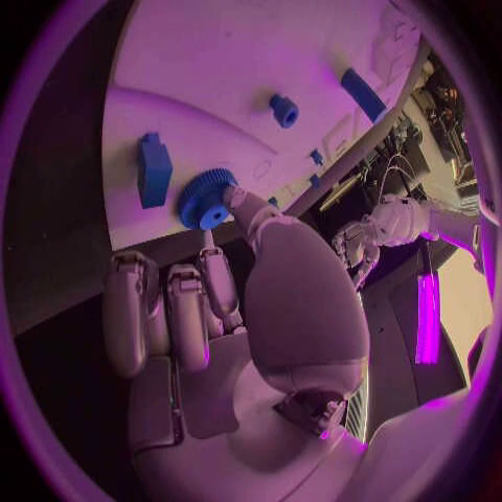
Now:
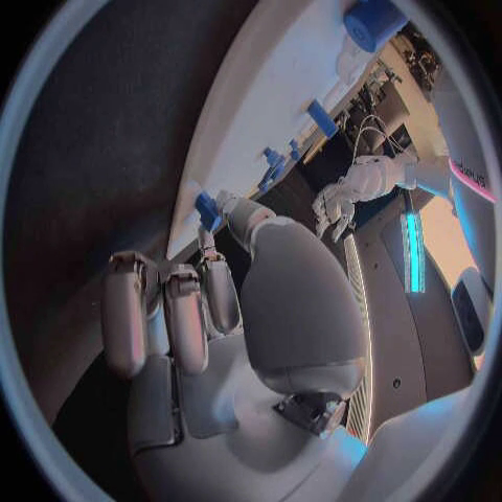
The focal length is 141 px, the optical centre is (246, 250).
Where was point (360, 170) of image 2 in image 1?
[388, 209]
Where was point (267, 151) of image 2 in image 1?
[280, 101]
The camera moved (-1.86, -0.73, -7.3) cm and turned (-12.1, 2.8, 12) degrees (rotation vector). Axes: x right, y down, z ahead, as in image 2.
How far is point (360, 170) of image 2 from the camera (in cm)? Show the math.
Same point in image 1: (388, 209)
Lens distortion: too large to triangulate
Depth by eye ≈ 27.2 cm
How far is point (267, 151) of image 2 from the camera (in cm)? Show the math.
Same point in image 1: (280, 101)
Lens distortion: too large to triangulate
Depth by eye ≈ 12.0 cm
